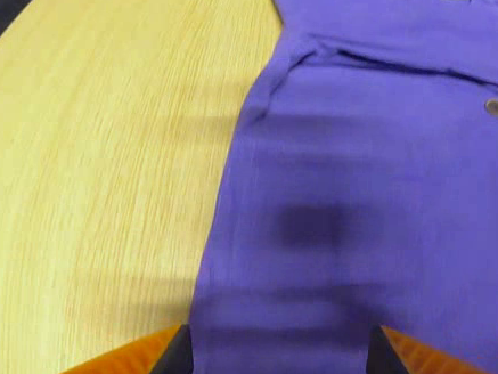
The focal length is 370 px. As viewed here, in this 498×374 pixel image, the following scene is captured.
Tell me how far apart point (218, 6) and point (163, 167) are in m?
0.23

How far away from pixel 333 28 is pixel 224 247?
252 millimetres

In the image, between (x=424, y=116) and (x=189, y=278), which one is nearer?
(x=189, y=278)

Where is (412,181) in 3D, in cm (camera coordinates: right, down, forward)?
(11.7, -0.5, 24.2)

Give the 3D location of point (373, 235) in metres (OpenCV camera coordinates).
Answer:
(0.082, 0.036, 0.228)

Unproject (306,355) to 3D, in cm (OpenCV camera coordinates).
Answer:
(3.3, 11.5, 19.7)

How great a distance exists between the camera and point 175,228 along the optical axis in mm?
247

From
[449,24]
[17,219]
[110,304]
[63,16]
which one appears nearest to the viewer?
[110,304]

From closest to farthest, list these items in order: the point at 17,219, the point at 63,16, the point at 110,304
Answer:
1. the point at 110,304
2. the point at 17,219
3. the point at 63,16

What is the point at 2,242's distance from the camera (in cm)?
25.1

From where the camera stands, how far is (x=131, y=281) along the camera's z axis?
23.1 centimetres

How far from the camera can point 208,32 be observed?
1.119 feet

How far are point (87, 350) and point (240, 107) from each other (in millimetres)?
240

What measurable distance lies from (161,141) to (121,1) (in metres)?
0.27

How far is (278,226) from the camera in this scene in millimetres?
237

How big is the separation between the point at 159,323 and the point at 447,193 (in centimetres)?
22.5

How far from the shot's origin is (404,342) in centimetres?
12.5

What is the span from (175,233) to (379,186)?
0.15 metres

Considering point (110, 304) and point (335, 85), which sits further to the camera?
point (335, 85)

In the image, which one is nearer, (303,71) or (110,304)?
(110,304)

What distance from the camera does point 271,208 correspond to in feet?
0.80

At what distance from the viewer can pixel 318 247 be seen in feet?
0.75

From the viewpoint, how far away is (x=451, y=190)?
23.6cm
